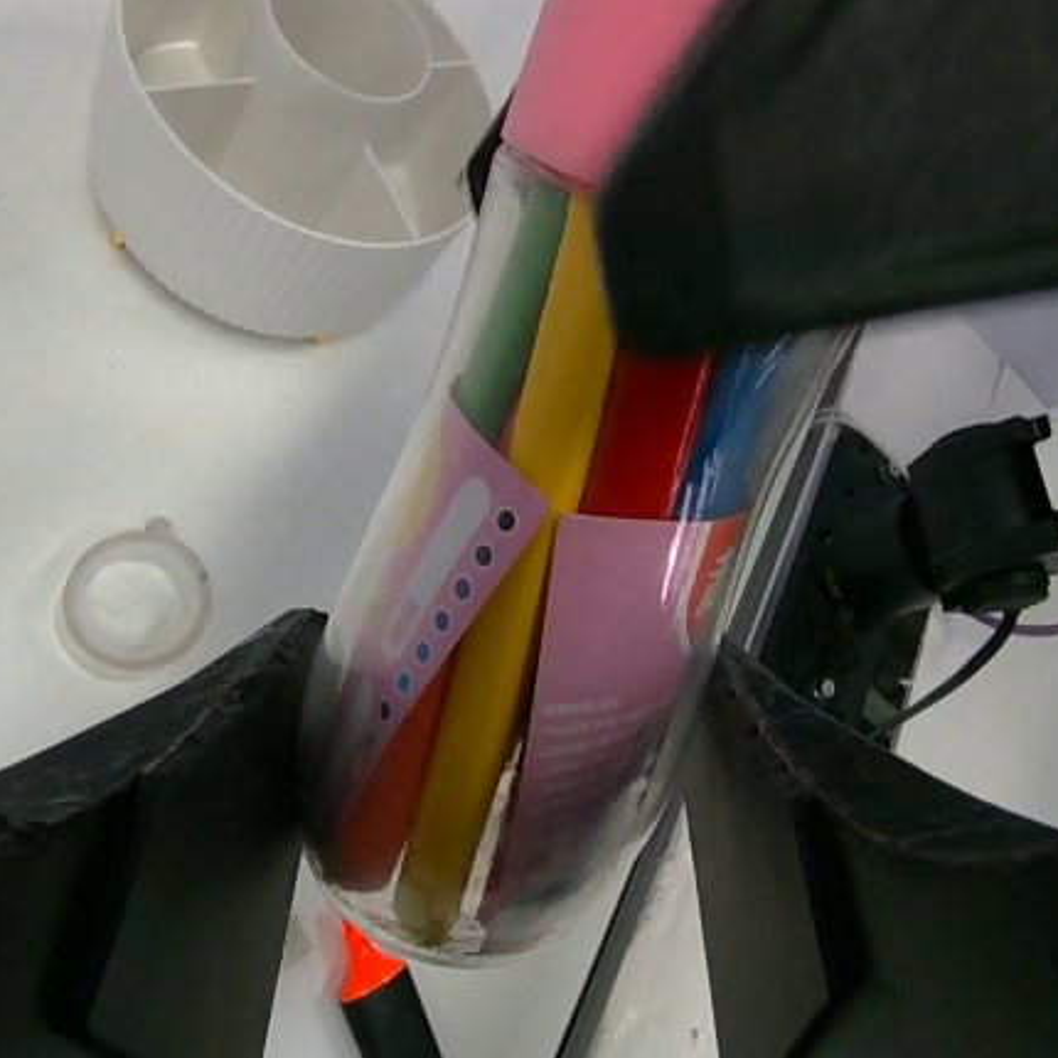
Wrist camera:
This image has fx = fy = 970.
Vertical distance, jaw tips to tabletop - 0.24 m
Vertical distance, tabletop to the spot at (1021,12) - 0.34 m
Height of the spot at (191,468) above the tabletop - 0.00 m
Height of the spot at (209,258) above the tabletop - 0.05 m
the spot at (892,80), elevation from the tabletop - 0.34 m
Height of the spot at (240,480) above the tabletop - 0.00 m
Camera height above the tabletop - 0.36 m
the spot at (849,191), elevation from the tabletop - 0.33 m
